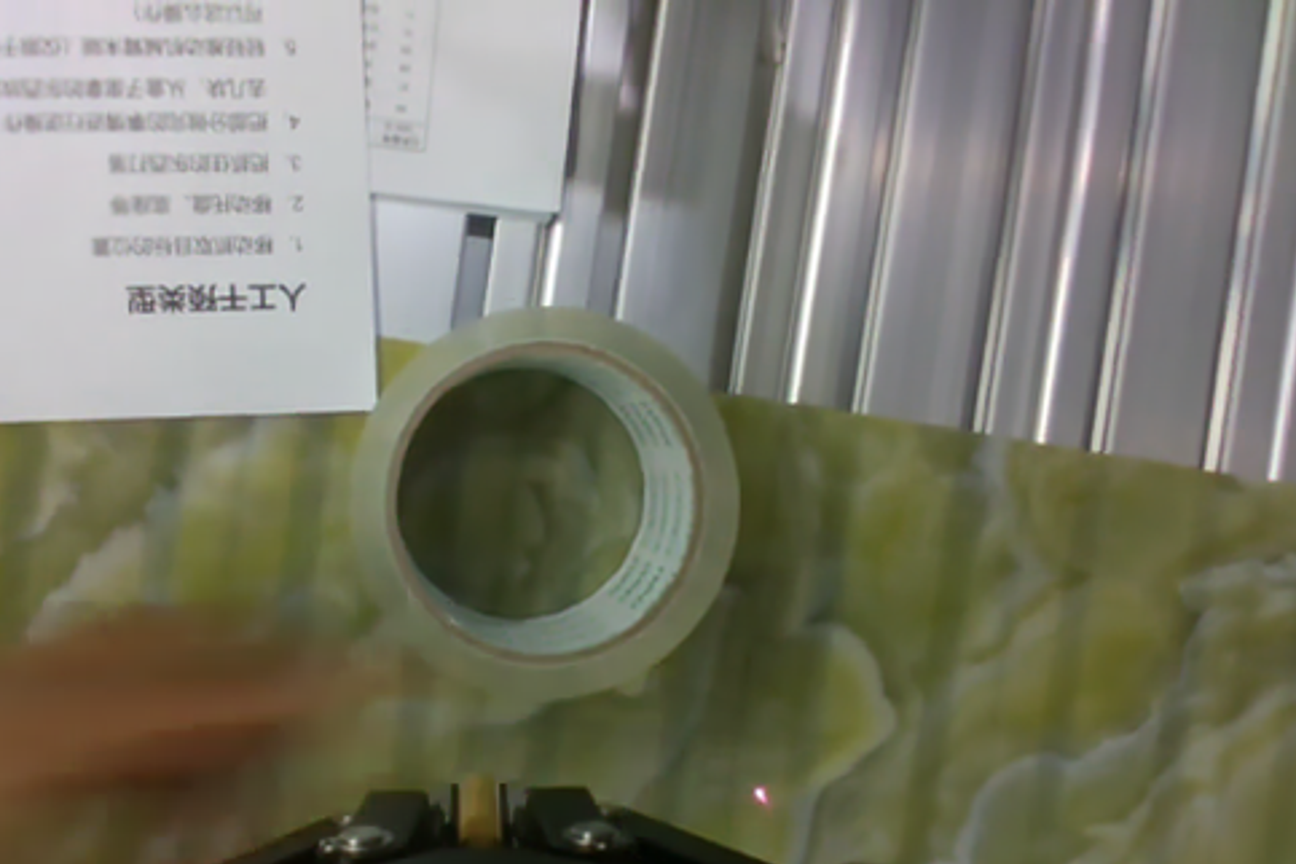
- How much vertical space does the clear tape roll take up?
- 6.2 cm.
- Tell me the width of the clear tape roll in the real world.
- 9.8 cm.
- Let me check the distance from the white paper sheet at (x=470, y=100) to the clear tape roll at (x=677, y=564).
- 15.2 cm.
